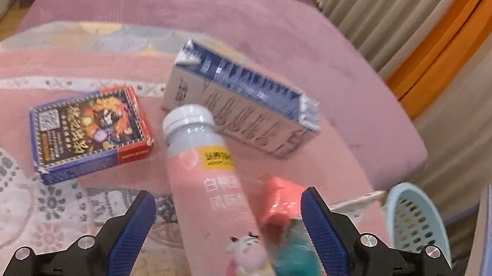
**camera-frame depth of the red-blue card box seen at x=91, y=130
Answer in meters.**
Approximately 0.154 m.

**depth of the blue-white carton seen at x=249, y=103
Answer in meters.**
Approximately 0.190 m.

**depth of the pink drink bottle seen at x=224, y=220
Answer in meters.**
Approximately 0.129 m.

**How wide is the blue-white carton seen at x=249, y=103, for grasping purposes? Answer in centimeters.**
Approximately 6.3 cm.

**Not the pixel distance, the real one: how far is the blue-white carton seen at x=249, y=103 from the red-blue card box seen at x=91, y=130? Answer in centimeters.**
Approximately 12.2 cm.

